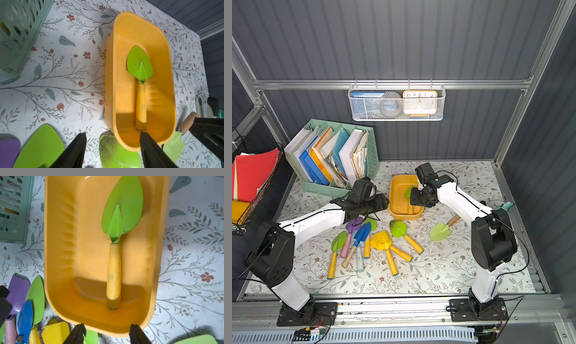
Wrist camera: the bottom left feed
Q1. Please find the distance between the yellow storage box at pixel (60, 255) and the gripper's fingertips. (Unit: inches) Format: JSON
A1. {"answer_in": 5.9}

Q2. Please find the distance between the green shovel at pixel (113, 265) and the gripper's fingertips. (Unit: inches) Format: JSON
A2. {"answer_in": 3.8}

